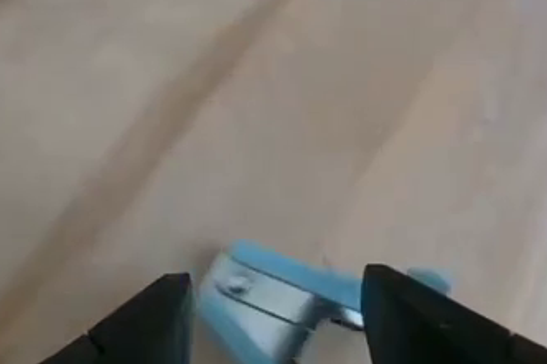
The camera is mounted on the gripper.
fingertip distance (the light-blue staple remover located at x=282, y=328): 1.4 centimeters
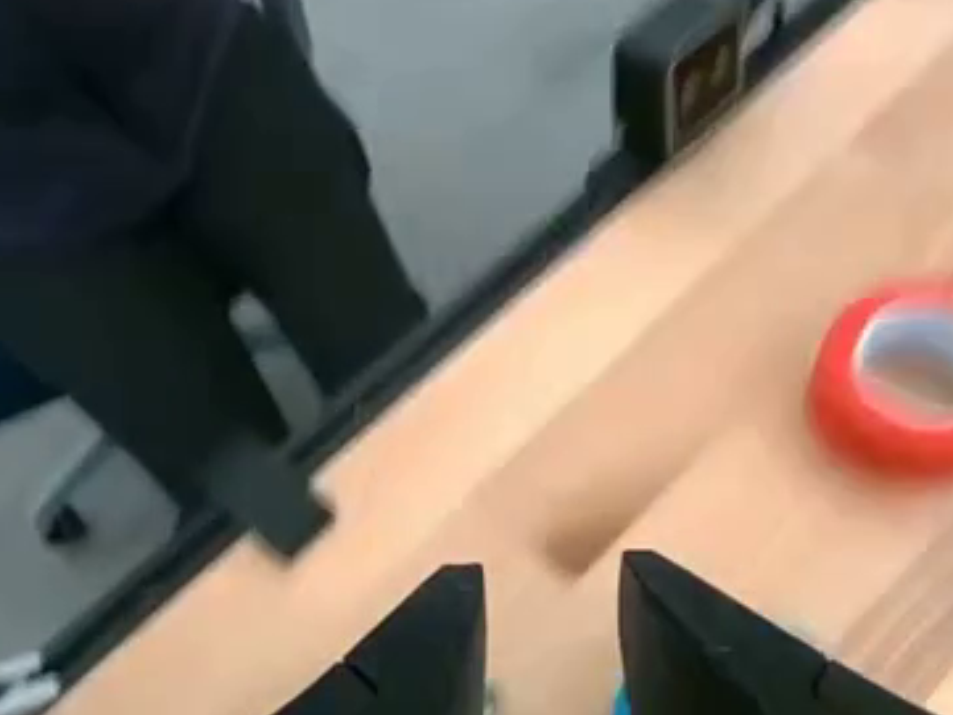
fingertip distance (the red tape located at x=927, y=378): 21.6 centimeters
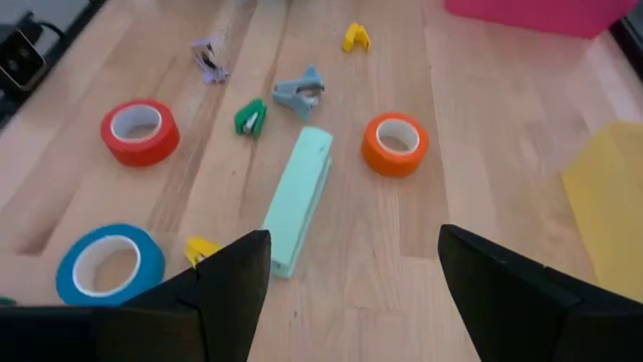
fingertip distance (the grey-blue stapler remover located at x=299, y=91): 26.3 centimeters
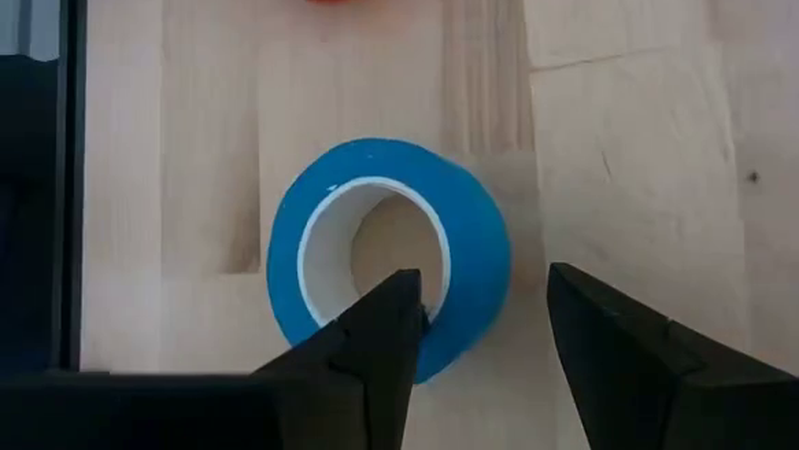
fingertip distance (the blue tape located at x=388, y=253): 3.1 centimeters
